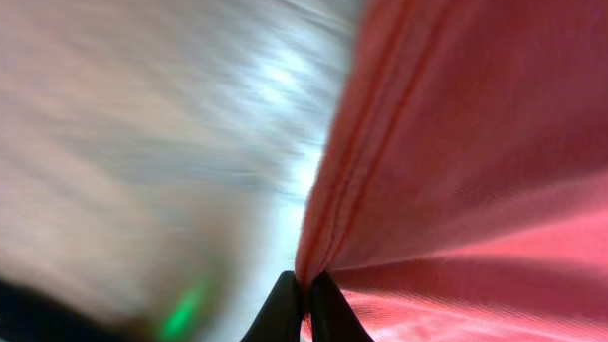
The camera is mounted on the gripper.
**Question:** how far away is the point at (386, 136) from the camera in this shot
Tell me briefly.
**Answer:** Its depth is about 3.5 in.

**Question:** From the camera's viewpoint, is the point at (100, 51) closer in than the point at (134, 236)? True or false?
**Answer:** true

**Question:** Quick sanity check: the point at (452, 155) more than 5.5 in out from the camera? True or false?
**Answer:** false

